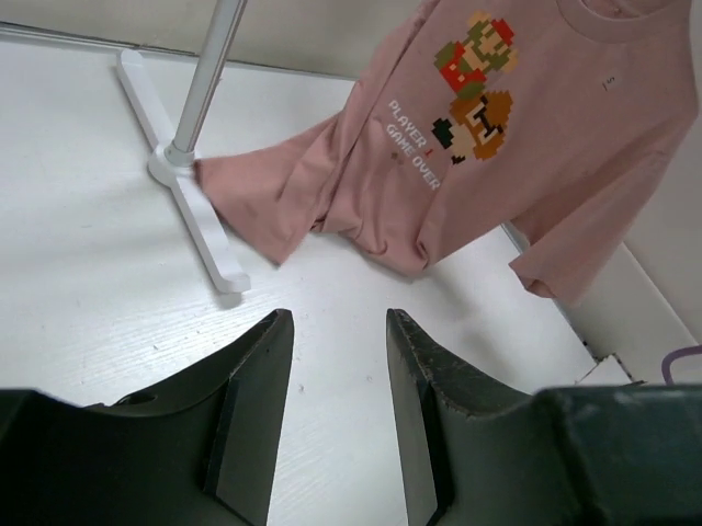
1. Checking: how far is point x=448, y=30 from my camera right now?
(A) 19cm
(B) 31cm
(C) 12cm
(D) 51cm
(D)
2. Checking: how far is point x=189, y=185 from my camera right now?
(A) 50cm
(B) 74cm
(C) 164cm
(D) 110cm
(A)
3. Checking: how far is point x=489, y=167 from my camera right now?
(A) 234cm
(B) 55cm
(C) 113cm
(B)
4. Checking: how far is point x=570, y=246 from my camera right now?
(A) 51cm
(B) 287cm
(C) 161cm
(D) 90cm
(A)
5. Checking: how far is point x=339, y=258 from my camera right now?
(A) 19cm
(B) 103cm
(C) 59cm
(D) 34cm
(C)
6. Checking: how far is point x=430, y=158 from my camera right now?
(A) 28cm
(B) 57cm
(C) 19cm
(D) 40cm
(B)
